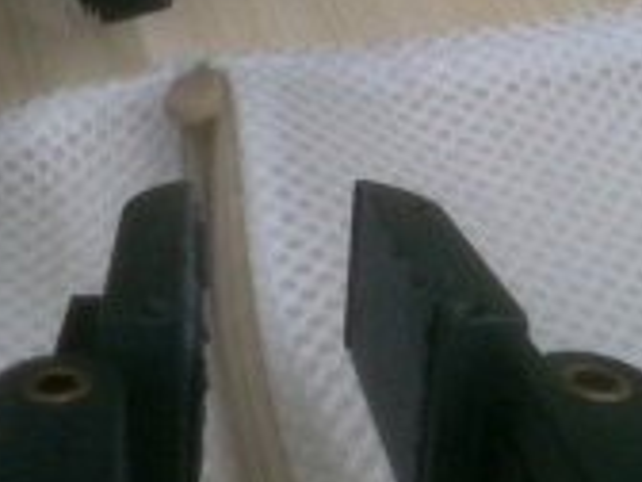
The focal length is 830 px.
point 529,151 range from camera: 7.0 in
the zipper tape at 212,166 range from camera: 6.5 in
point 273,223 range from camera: 6.3 in
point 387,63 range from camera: 7.2 in
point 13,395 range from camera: 2.5 in
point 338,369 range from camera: 5.9 in
